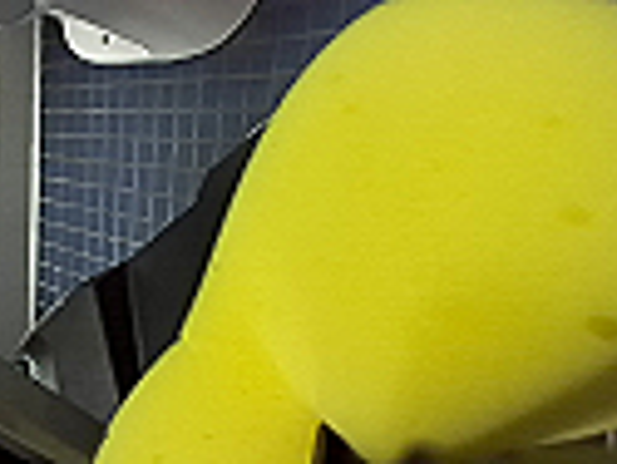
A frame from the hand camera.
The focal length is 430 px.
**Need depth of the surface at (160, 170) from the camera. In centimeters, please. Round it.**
Its depth is about 79 centimeters.

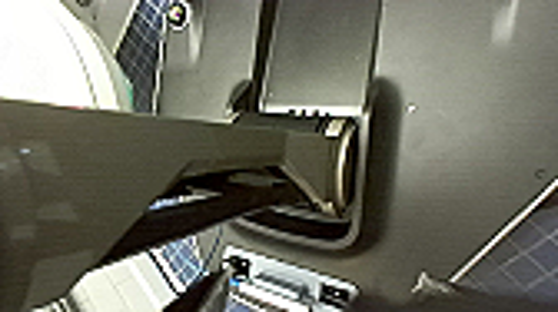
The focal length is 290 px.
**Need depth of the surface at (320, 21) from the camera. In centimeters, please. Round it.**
Its depth is about 47 centimeters.

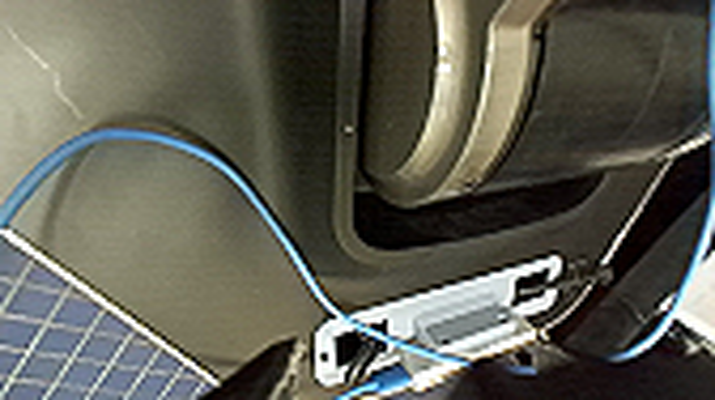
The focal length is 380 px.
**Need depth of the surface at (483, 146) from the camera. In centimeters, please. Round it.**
Its depth is about 13 centimeters.

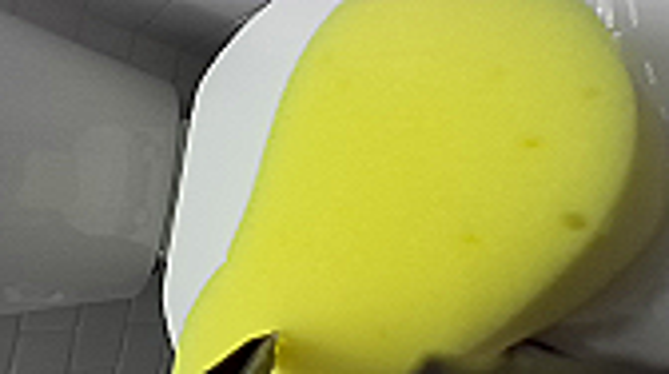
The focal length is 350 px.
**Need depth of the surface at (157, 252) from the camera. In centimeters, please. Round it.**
Its depth is about 48 centimeters.

